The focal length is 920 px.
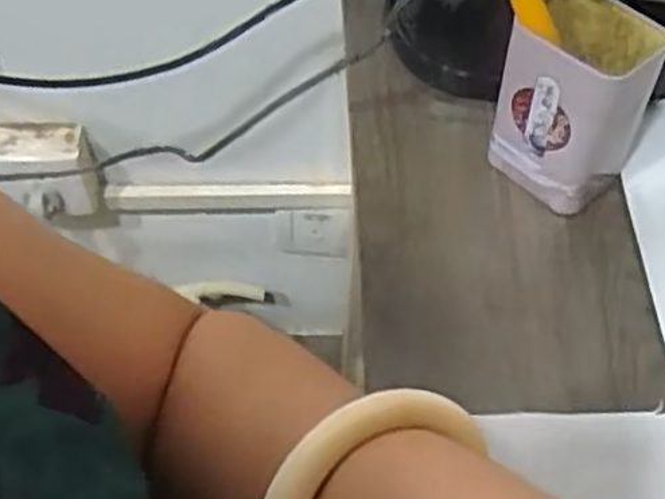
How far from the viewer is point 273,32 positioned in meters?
0.708

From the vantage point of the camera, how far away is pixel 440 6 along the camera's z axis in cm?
57.4

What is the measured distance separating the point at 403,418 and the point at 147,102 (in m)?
0.589

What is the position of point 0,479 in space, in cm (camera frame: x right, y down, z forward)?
(-8.2, 5.7, 24.4)

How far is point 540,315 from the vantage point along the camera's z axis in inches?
19.79

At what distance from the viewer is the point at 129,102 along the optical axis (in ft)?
2.640

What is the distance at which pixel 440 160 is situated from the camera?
0.570 m

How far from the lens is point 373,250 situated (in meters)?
0.512

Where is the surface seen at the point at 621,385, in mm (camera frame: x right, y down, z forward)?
(158, 74, 488)

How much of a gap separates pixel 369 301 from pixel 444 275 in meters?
0.047

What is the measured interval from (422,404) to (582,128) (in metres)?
0.276

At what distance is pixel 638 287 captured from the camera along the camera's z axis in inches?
19.95

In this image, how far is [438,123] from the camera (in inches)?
22.91

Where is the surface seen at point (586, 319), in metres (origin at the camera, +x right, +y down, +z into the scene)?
(0.141, 0.039, 0.498)

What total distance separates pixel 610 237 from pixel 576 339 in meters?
0.068

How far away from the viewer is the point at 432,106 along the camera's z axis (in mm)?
587
